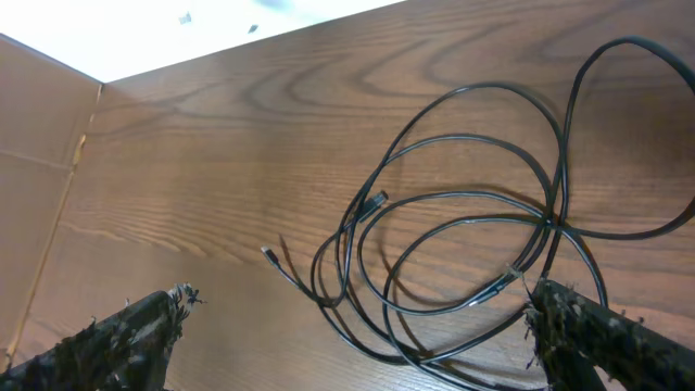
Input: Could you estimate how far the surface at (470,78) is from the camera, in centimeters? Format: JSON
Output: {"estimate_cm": 37}
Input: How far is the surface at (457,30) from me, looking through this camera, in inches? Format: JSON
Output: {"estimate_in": 15}
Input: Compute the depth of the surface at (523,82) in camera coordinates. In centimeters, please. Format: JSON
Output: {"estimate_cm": 34}
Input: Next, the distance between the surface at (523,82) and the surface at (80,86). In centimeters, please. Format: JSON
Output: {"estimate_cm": 91}
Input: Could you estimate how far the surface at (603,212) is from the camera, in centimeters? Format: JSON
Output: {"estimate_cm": 28}
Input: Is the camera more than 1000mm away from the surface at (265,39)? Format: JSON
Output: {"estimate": false}
